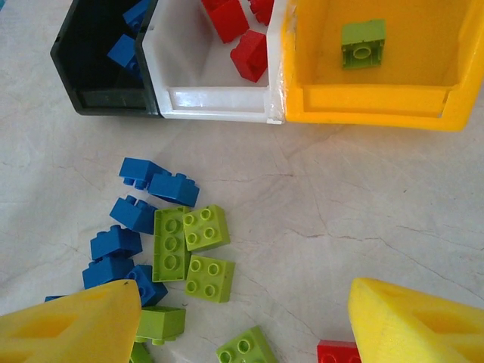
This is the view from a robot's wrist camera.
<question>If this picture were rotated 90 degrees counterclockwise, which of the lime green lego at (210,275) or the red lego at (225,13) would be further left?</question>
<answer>the red lego</answer>
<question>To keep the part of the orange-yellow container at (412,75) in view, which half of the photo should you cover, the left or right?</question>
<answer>left</answer>
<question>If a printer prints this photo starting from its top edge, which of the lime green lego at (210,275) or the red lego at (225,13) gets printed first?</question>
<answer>the red lego</answer>
